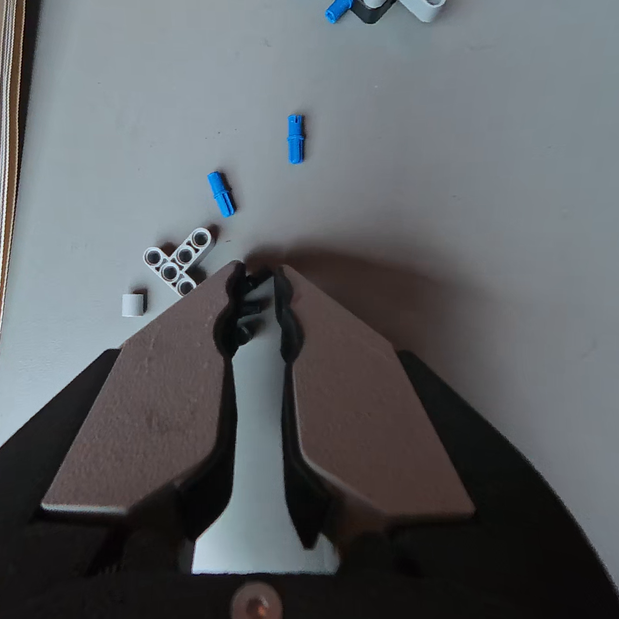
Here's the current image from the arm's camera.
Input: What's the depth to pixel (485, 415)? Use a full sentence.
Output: The depth of pixel (485, 415) is 0.158 m.
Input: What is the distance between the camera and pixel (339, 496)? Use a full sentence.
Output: The distance between the lens and pixel (339, 496) is 0.068 m.
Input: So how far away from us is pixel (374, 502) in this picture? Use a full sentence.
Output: The z-distance from the camera to pixel (374, 502) is 0.067 m.
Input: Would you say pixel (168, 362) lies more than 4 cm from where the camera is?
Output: yes
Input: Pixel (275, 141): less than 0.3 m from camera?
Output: yes
